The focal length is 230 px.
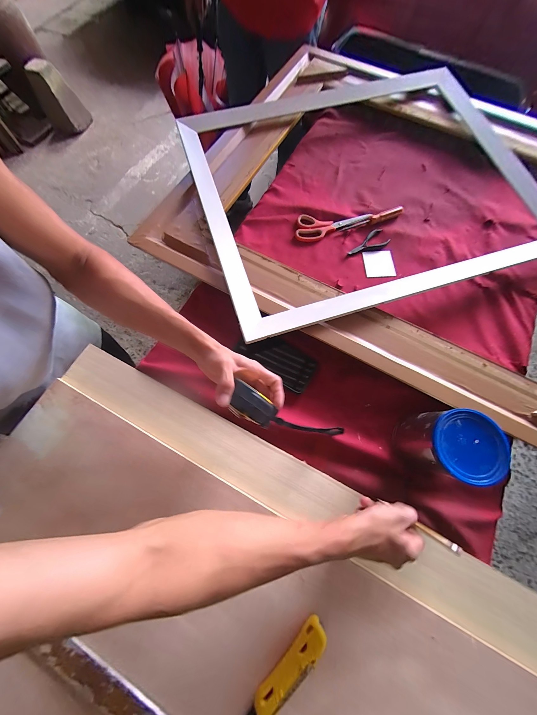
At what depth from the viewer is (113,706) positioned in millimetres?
305

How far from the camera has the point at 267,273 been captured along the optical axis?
0.485 meters

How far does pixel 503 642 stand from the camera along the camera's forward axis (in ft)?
1.086

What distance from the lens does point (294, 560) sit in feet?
0.808

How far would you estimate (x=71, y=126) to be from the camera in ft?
5.420

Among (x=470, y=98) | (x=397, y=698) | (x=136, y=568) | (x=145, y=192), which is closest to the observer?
(x=136, y=568)

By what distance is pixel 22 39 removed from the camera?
1477 mm

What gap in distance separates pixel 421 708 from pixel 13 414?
79.7 centimetres

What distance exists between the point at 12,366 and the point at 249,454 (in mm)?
338

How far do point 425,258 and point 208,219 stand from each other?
0.519m

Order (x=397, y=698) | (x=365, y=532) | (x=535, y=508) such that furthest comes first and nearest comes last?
(x=535, y=508) → (x=397, y=698) → (x=365, y=532)

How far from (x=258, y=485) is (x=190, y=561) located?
0.600 feet

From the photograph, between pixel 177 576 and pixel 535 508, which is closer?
pixel 177 576

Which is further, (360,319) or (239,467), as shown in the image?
(360,319)

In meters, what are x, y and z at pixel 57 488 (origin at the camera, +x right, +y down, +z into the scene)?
(-0.335, 0.208, 0.362)

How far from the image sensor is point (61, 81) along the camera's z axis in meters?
1.577

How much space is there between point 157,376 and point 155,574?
1.018 feet

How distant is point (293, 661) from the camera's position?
0.312 meters

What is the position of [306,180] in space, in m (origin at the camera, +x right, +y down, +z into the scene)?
(0.103, -0.477, 0.614)

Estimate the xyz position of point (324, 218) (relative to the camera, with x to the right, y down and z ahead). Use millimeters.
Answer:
(140, -346, 566)

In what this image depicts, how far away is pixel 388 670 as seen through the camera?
322 mm

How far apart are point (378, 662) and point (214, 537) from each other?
13.15 inches

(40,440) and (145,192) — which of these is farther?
(145,192)
